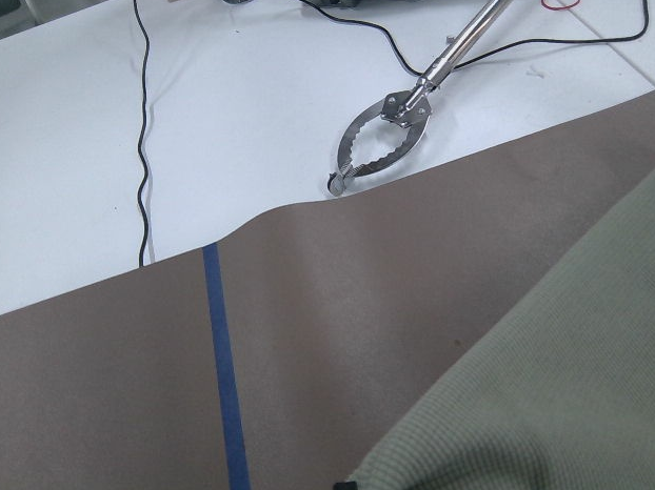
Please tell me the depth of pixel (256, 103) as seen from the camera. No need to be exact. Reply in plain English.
Maybe 23 inches.

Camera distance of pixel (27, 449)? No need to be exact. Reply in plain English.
Roughly 10 inches from the viewpoint.

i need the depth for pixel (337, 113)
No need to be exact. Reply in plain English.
The camera is 21 inches from pixel (337, 113).

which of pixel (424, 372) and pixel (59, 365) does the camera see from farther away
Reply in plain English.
Farther: pixel (59, 365)

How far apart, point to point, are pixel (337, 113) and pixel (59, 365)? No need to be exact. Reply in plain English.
Best guess: 14 inches.

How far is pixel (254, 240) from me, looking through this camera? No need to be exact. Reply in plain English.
Somewhere near 12 inches.

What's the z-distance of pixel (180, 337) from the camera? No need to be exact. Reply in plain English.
Its depth is about 11 inches.

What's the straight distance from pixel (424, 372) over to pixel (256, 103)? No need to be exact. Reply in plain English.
approx 17 inches

